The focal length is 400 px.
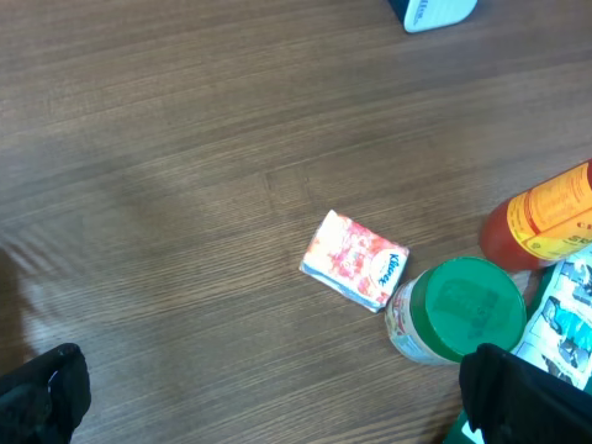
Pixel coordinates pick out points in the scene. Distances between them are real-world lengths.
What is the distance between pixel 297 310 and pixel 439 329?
0.383 ft

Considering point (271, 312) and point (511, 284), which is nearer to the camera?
point (511, 284)

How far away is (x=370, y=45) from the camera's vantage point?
1.425 ft

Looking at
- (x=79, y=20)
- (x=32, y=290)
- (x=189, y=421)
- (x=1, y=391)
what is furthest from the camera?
(x=79, y=20)

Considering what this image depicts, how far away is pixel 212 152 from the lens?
0.370m

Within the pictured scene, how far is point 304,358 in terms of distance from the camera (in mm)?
312

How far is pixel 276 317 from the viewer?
321 mm

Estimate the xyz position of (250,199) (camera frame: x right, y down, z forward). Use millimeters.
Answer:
(-41, -20, 356)

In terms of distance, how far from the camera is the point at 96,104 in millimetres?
376

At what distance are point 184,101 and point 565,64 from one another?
1.366ft

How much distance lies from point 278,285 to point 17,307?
0.206 metres

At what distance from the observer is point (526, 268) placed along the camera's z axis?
33.0cm

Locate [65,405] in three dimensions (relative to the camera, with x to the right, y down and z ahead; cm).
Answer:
(-5.0, 4.0, 8.4)

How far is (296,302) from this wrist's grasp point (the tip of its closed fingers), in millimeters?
235

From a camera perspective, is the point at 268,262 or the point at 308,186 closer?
the point at 268,262

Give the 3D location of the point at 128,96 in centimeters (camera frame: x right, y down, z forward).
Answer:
(-16.3, -12.2, 38.3)

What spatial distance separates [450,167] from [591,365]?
0.647ft

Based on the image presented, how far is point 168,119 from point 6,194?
6.11 inches

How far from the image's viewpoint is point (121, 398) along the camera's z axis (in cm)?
28.9

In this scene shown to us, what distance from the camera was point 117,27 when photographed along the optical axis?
0.412 m

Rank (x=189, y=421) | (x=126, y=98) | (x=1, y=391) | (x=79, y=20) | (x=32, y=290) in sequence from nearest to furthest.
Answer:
1. (x=1, y=391)
2. (x=189, y=421)
3. (x=32, y=290)
4. (x=126, y=98)
5. (x=79, y=20)

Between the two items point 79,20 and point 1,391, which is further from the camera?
point 79,20

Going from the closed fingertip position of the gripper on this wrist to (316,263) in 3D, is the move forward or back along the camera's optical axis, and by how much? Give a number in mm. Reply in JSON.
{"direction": "forward", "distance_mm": 219}

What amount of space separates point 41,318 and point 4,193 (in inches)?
4.71

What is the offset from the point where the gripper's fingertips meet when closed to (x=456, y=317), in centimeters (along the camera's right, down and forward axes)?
(10.4, 2.5, 15.6)

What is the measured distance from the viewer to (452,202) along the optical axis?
0.374 m

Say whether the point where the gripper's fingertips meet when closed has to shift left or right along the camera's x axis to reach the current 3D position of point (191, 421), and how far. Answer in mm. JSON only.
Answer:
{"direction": "left", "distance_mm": 72}
